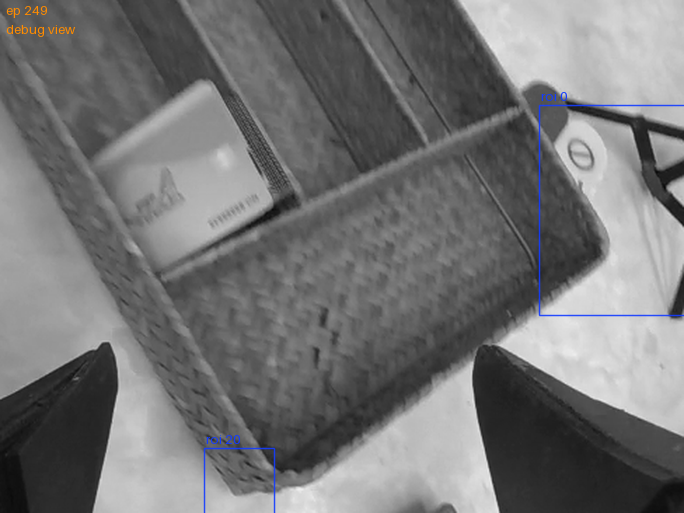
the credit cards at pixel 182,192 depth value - 25.9 cm.
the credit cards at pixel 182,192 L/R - Left.
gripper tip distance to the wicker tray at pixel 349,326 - 19.1 cm.
